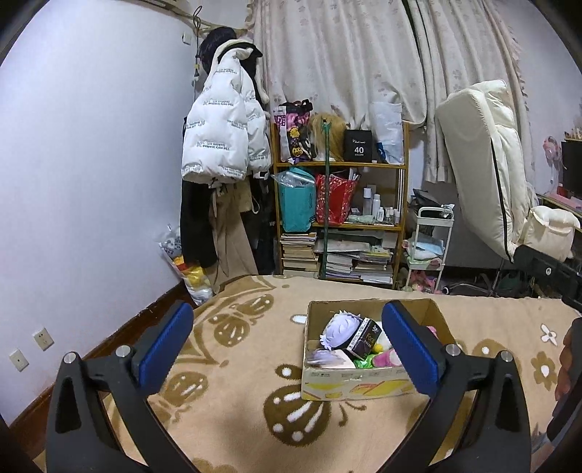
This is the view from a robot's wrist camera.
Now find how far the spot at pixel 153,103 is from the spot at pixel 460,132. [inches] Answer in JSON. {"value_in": 63}
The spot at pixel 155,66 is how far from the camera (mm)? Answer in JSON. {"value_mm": 854}
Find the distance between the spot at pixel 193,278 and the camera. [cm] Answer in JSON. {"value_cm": 117}
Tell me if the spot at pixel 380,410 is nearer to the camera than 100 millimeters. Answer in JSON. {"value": false}
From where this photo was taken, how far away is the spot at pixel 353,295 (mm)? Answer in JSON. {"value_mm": 583}
